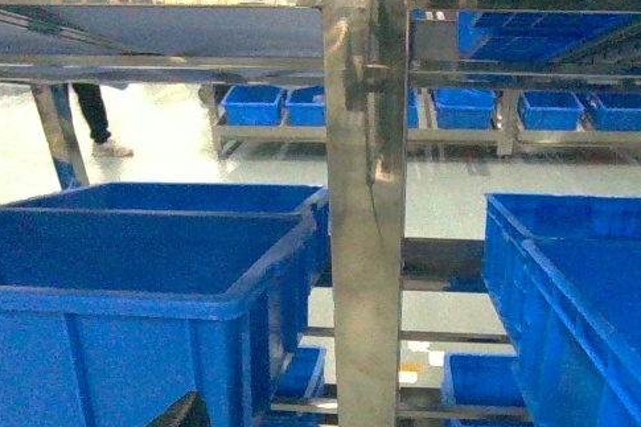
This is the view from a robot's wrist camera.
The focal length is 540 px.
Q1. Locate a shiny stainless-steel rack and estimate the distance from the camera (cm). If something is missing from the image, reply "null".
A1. <364, 294>, 29.8 centimetres

